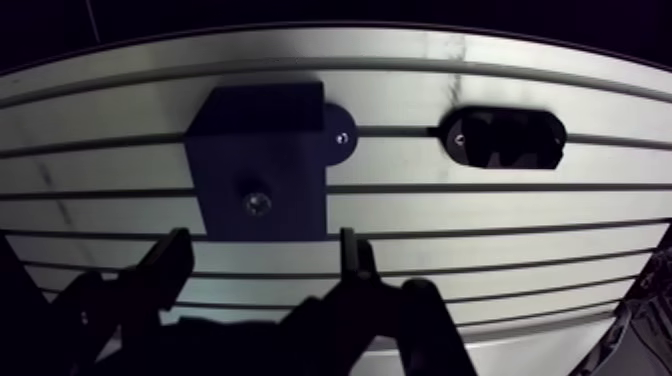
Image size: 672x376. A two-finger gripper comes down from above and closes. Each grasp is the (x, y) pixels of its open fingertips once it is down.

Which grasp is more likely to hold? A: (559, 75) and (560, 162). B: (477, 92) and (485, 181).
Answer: B

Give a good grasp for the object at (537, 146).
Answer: [[505, 88], [512, 176]]

